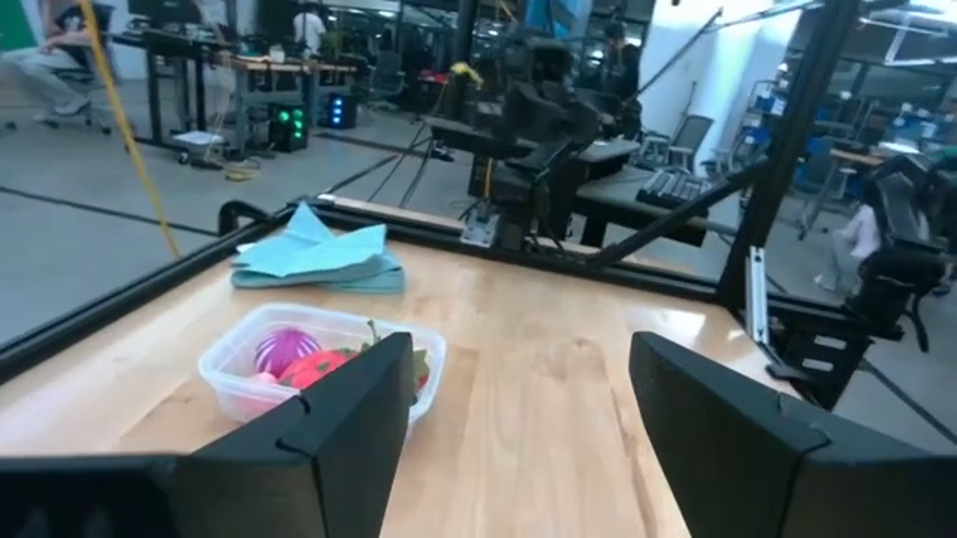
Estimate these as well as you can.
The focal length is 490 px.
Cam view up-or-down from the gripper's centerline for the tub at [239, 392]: down
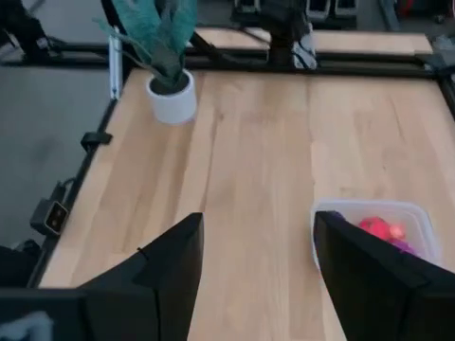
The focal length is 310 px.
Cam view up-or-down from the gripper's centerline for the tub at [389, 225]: down
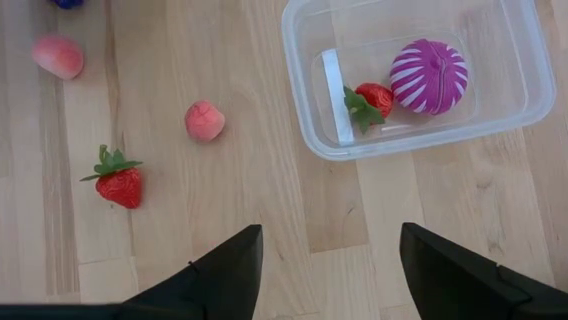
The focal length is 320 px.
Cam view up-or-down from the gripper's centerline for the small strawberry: up
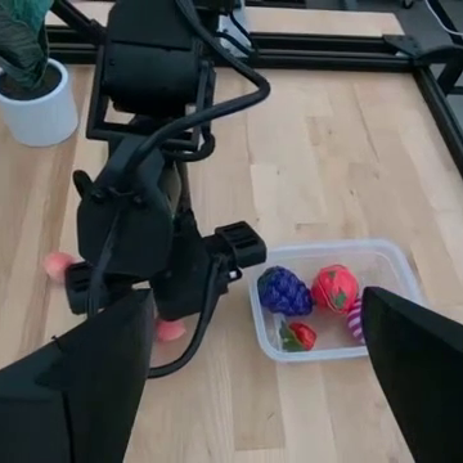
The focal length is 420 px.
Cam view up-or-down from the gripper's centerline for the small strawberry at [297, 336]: down
